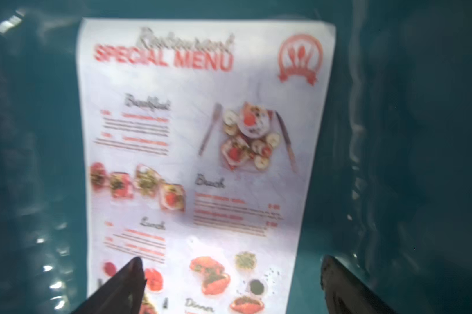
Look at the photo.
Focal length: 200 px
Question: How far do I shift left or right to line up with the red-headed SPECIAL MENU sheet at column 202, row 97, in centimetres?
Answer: 1.6cm left

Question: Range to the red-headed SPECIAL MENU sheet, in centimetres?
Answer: 10.2cm

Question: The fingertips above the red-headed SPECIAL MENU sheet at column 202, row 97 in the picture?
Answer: no

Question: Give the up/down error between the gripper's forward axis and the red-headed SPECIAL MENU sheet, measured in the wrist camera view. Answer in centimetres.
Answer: 6.9cm up

